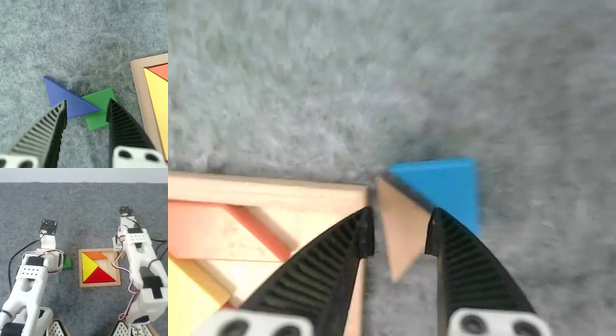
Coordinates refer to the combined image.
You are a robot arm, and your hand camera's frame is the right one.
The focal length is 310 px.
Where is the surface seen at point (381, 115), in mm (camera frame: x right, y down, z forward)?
(-7, -23, 134)

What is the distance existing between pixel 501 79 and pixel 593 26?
0.042 metres

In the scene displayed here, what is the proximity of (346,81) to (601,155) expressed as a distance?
4.46 inches

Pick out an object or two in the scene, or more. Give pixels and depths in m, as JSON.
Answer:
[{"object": "tray", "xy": [273, 183], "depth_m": 0.133}, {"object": "tan triangle", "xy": [403, 230], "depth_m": 0.141}]

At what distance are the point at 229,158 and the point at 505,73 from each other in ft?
0.404

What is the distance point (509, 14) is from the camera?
0.128 m

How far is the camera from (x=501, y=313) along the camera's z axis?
0.077m

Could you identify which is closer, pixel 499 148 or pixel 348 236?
pixel 348 236

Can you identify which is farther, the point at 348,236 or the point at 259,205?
the point at 259,205

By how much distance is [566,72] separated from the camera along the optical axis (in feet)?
0.430

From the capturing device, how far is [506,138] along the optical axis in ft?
0.445

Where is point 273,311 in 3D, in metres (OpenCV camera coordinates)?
(-0.030, 0.034, 0.076)

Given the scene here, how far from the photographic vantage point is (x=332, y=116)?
0.135 metres

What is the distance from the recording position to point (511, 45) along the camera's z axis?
0.425 ft

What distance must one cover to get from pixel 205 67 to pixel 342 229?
0.296ft

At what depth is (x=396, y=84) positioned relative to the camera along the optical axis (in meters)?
0.132

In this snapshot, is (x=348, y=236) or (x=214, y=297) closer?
(x=348, y=236)

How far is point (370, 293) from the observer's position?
0.490ft
